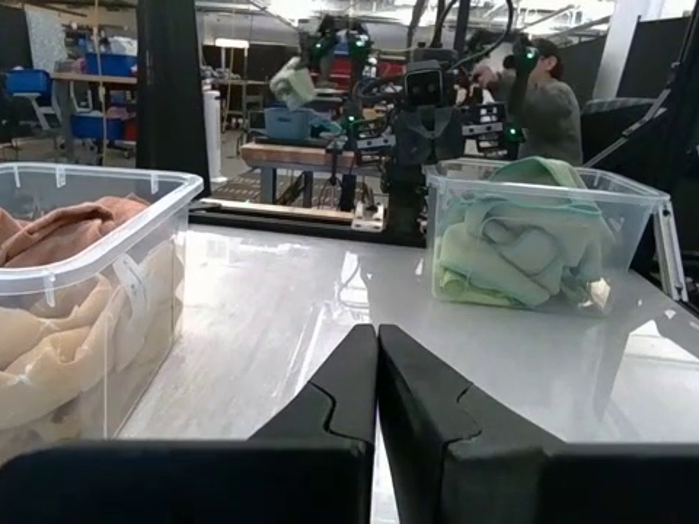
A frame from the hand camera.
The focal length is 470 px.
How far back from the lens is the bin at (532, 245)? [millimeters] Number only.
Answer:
535
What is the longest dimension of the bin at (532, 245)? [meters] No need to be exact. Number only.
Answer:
0.25
